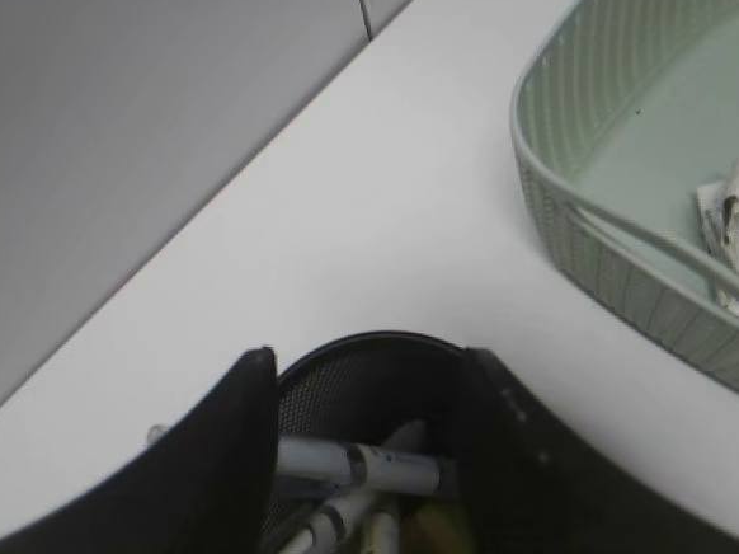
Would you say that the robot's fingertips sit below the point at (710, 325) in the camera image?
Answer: yes
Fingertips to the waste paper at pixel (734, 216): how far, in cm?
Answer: roughly 18.0 cm
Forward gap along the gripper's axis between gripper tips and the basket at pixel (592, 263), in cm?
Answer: roughly 8.8 cm
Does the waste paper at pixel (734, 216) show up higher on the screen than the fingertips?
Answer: yes
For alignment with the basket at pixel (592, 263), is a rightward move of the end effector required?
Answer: yes
